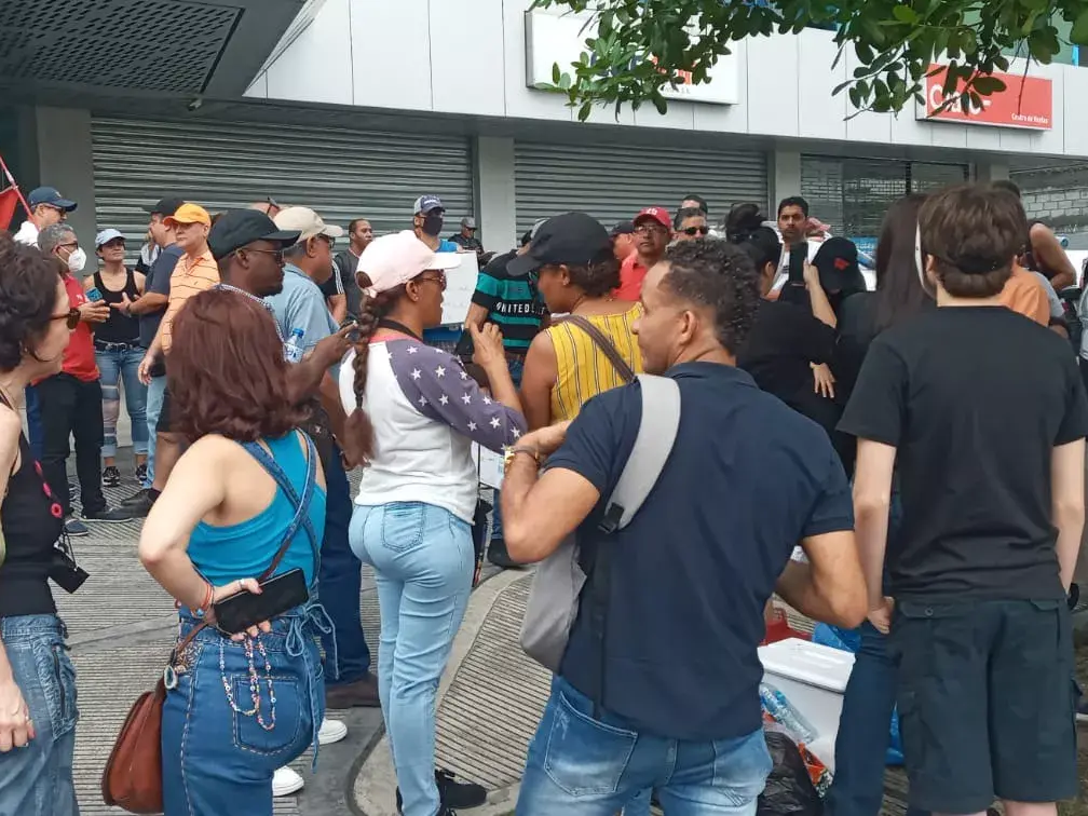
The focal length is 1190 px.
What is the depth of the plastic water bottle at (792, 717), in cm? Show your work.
Edges: (761, 684), (812, 742)
True size ≈ 24.5 cm
Size in pixels = √((812 − 761)² + (742 − 684)²) = 77 px
Depth = focal length × true size ÷ size in pixels = 1190 × 24.5 ÷ 77 = 378.6 cm
